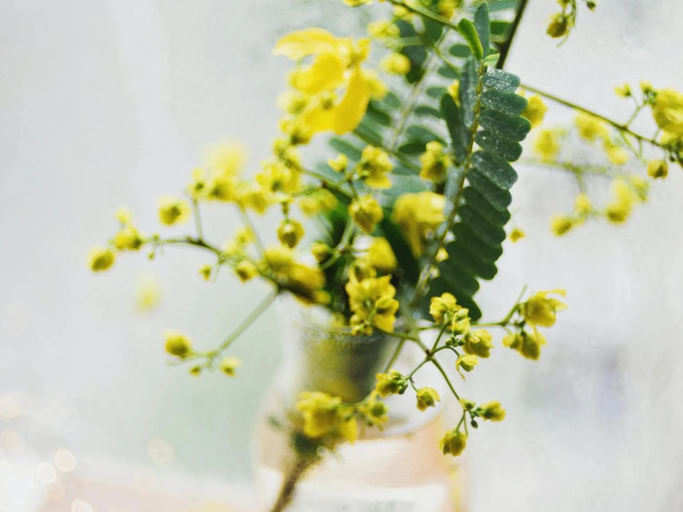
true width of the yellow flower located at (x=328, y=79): 3 centimeters
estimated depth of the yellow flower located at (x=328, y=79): 48 centimeters
